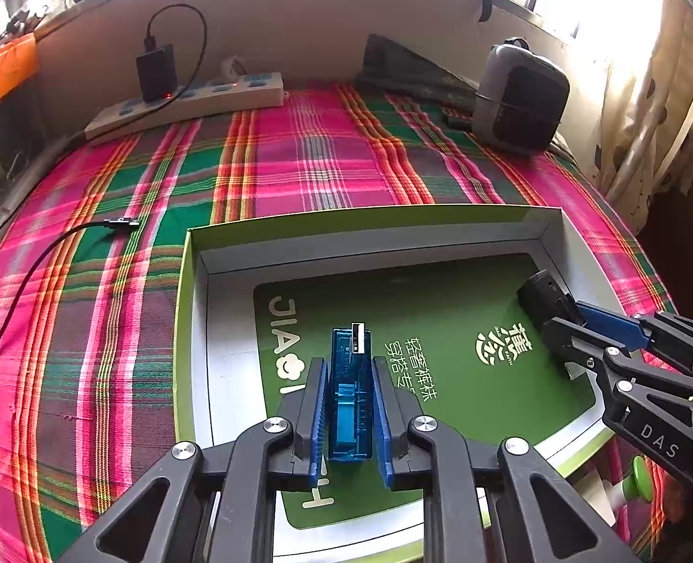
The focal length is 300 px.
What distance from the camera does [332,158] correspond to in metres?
0.23

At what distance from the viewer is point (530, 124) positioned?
0.873 ft

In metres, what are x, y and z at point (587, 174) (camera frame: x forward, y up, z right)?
(0.413, 0.210, 0.464)

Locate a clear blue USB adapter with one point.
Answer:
(351, 388)

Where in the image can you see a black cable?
(29,271)

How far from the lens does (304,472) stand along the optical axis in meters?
0.06

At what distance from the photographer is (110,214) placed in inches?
6.92

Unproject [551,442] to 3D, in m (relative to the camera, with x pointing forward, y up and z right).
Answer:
(0.116, -0.085, 0.110)

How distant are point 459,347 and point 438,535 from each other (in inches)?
4.46

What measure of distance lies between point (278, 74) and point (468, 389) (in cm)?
39.3

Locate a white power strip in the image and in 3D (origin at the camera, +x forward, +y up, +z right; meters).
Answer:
[190, 103], at (0.261, 0.202, -0.175)

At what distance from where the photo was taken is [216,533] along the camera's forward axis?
0.04m

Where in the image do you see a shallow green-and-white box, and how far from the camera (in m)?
(200, 271), 0.138 m

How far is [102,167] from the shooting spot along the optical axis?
0.21 metres

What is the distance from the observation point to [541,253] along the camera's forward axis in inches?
7.68

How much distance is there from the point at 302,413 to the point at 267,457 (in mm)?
19

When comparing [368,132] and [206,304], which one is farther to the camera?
[368,132]

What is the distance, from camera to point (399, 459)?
66 millimetres

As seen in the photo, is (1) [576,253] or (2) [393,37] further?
(2) [393,37]

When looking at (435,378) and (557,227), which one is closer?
(435,378)

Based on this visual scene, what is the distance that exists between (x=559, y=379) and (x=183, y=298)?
0.663ft
